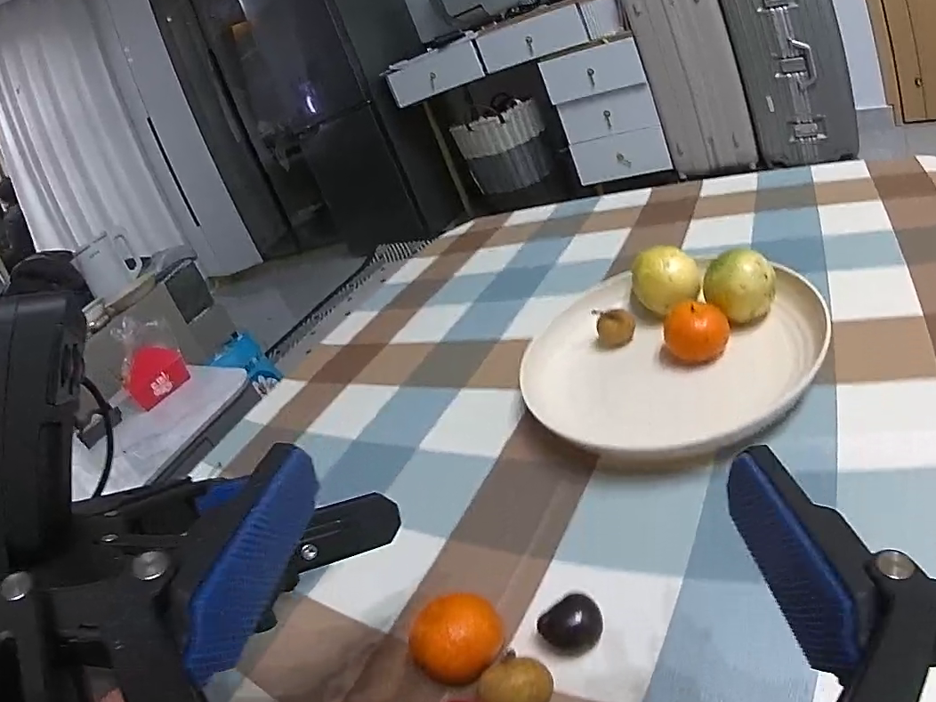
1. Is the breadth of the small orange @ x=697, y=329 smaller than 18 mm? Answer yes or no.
no
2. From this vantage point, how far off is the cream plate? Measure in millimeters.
327 mm
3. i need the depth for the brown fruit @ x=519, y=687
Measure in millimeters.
167 mm
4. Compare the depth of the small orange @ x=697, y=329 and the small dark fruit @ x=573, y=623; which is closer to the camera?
the small dark fruit
